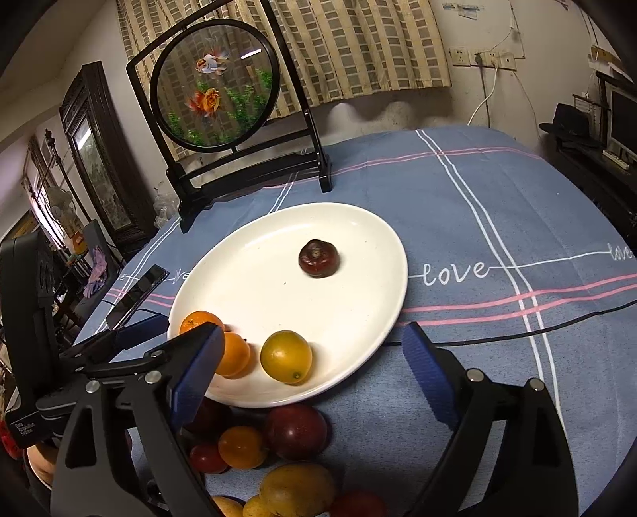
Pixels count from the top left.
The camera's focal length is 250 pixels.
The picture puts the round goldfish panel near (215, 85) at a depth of 36.1 centimeters.
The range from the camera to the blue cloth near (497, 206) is 23.3 centimeters.
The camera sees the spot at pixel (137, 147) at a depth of 114.8 centimeters.
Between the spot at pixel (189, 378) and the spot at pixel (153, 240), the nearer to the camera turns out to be the spot at pixel (189, 378).
